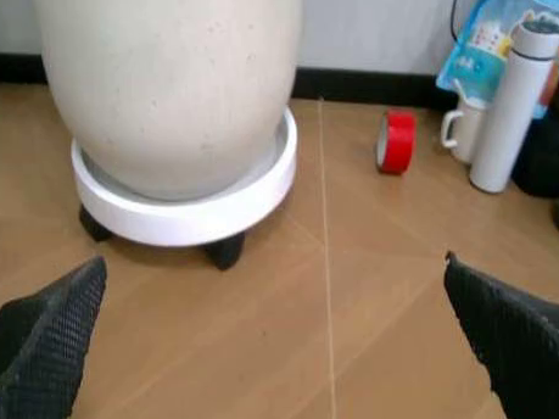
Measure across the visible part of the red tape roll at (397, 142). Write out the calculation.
Physical span ≈ 6.6 cm
Edges: (378, 140), (414, 145)
Span in pixels = √((414 − 378)² + (145 − 140)²) = 36 px
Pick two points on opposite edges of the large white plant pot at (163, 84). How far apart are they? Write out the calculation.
Physical span ≈ 34.3 cm
Edges: (49, 84), (292, 84)
Span in pixels = 292 − 49 = 243 px
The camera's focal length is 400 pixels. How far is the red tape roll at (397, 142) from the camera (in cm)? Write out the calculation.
Distance = focal length × physical span ÷ span in pixels = 400 × 6.6 ÷ 36 = 73.3 cm
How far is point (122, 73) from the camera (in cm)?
46.3
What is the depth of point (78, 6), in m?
0.436
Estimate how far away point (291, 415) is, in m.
0.499
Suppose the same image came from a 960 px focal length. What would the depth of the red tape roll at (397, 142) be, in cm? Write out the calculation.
Distance = focal length × physical span ÷ span in pixels = 960 × 6.6 ÷ 36 = 176.0 cm
